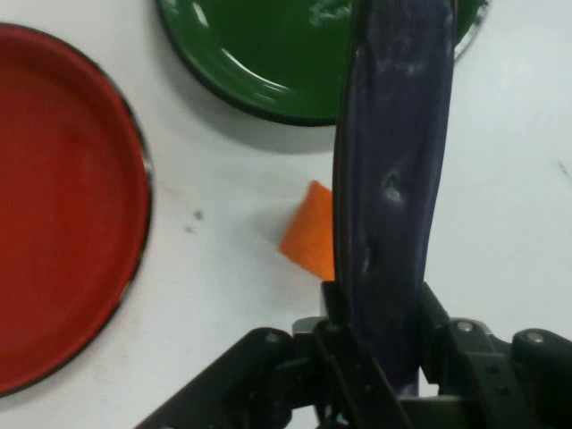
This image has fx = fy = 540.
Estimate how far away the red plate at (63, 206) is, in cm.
33.8
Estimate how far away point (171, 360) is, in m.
0.352
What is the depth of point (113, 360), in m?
0.353
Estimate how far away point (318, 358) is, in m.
0.134
